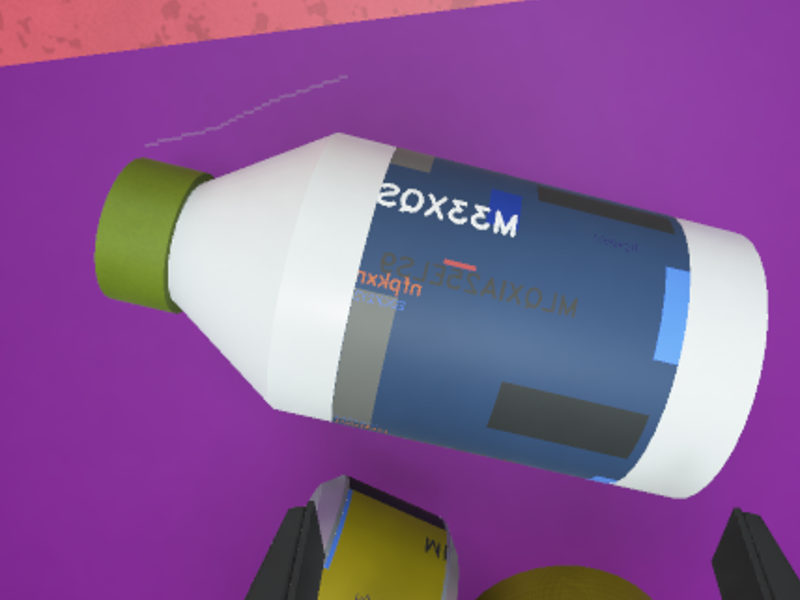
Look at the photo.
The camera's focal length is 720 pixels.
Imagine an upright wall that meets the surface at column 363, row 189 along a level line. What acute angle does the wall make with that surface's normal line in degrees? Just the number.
53
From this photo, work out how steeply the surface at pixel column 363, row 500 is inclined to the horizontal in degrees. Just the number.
78
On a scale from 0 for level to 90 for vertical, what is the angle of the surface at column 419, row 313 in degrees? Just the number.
14
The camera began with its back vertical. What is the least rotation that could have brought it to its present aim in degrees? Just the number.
71
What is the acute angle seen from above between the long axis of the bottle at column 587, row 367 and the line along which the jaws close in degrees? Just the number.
13
